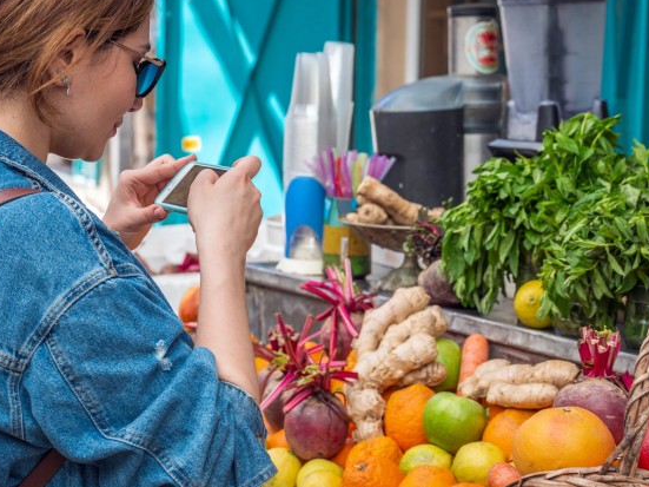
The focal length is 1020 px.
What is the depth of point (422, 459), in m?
2.367
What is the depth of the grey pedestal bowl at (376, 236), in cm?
319.3
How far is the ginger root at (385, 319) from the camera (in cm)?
276.6
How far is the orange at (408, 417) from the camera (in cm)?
249.4
